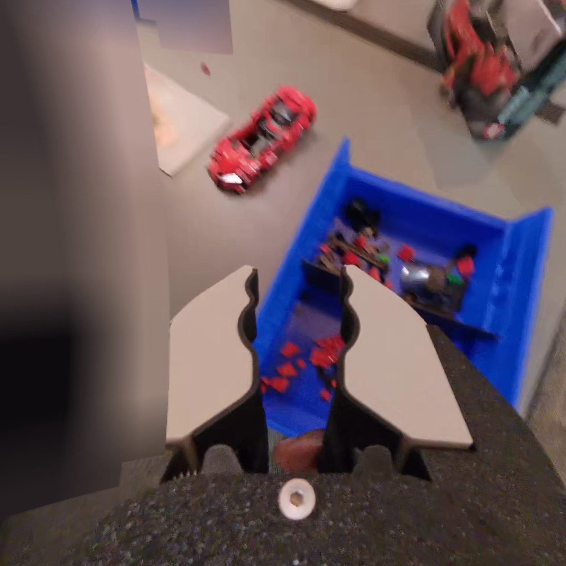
(1) Give me the depth of the spot at x=189, y=360.
Solution: Roughly 0.082 m.
(2) farther from camera: the lego set box located at x=509, y=41 or the blue parts bin located at x=520, y=280?
Solution: The lego set box.
(3) Roughly how far is the blue parts bin located at x=520, y=280 from the lego set box located at x=509, y=41 in the actual scene?
Solution: Roughly 0.308 m.
(4) which of the spot at x=552, y=60 and the spot at x=242, y=400 does the camera see from farther away
Solution: The spot at x=552, y=60.
(5) ok so the spot at x=387, y=117 and the spot at x=404, y=354, which one is further away from the camera in this shot
Solution: The spot at x=387, y=117.
(6) How far does the camera sit from the spot at x=484, y=153?
Solution: Roughly 0.426 m.
(7) What is the direct line distance between the spot at x=552, y=60 and the spot at x=242, y=400?
Solution: Roughly 0.487 m.
